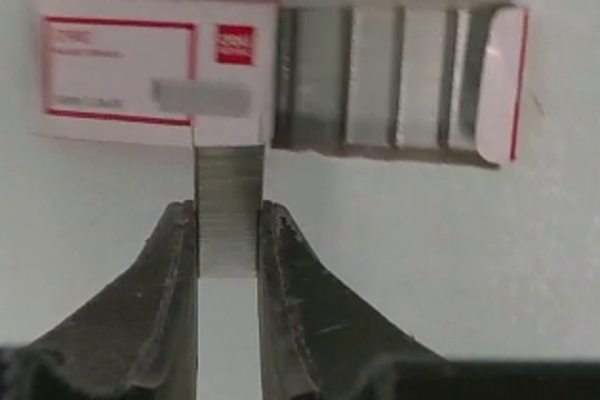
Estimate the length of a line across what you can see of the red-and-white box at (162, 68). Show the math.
Real size ≈ 6.3 cm
Opposite edges: (40, 62), (272, 75)
Apparent size = √((272 − 40)² + (75 − 62)²) = 232 px
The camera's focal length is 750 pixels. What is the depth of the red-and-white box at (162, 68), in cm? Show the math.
Depth = focal length × real size ÷ apparent size = 750 × 6.3 ÷ 232 = 20.4 cm
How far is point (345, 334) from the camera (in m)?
0.083
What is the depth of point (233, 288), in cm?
21.3
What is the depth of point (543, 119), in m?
0.187
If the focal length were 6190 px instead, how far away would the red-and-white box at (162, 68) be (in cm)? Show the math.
Depth = focal length × real size ÷ apparent size = 6190 × 6.3 ÷ 232 = 168.1 cm
